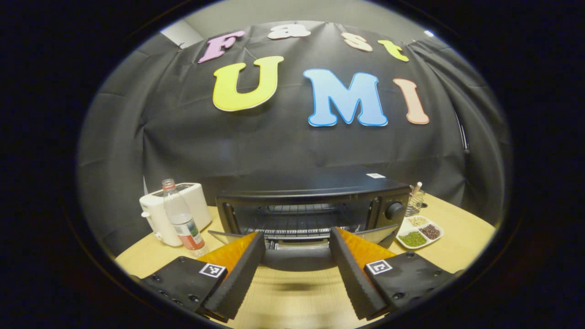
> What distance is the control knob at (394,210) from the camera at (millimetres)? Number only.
195
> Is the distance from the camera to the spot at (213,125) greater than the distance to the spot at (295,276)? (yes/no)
Yes.
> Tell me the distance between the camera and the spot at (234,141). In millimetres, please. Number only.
545
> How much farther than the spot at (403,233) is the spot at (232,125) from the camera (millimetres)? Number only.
265
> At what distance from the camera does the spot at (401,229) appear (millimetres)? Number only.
289
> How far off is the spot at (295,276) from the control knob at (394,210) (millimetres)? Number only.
239
